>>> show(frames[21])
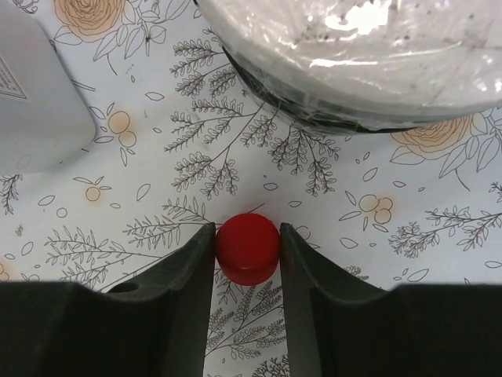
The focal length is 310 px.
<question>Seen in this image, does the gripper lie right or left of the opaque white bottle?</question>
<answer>right</answer>
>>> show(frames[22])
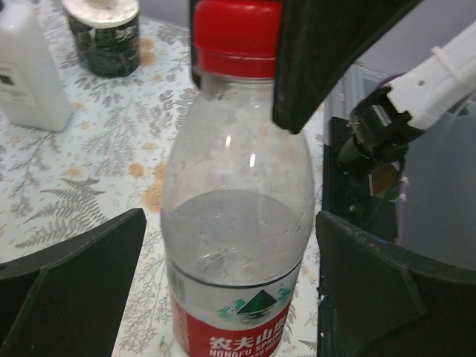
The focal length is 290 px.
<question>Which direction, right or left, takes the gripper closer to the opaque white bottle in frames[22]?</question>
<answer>left</answer>
